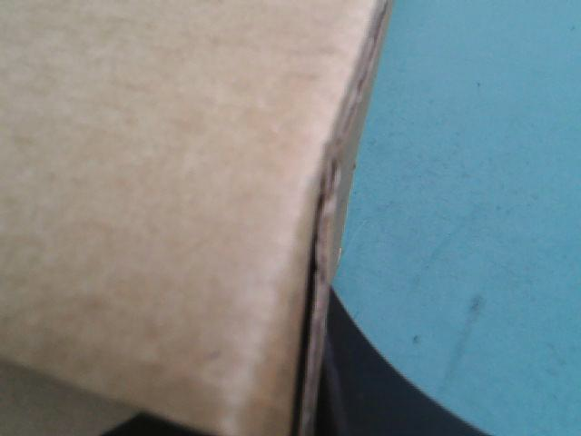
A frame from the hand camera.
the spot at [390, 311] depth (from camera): 23.4 centimetres
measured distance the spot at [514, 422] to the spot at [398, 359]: 5.8 centimetres
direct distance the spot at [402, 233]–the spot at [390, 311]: 4.3 centimetres
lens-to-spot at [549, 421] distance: 21.1 centimetres
